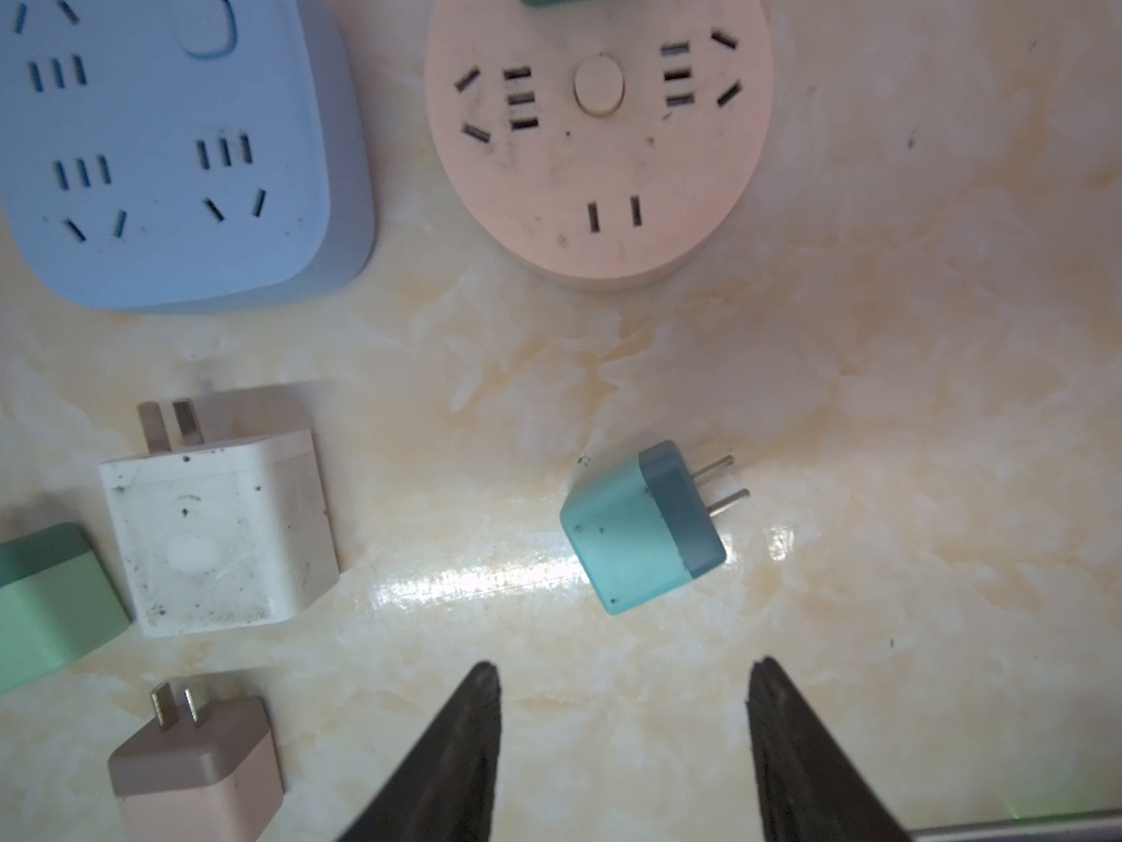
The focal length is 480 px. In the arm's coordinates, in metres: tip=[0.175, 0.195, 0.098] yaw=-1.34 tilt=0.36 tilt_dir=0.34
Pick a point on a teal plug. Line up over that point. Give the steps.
Teal plug: pixel (638, 527)
Going straight down, the gripper lands at: (625, 559)
Gap right in the picture ≈ 0.003 m
Gap up in the picture ≈ 0.010 m
Picture right, in the arm's axes = (cos(yaw), sin(yaw)) = (cos(-1.34), sin(-1.34)) = (0.229, -0.973)
Picture up, in the arm's axes = (-sin(yaw), cos(yaw)) = (0.973, 0.229)
Move = gap right · picture right + gap up · picture up = 0.003 · (0.229, -0.973) + 0.010 · (0.973, 0.229) = (0.010, -0.001) m
Goal = tip + move = (0.175, 0.195) + (0.010, -0.001) = (0.185, 0.194) m
Distance to move = √(0.010² + (-0.001)²) = 0.010 m
Lined up to begin with (within 0.02 m)? 0.010 < 0.02, so yes
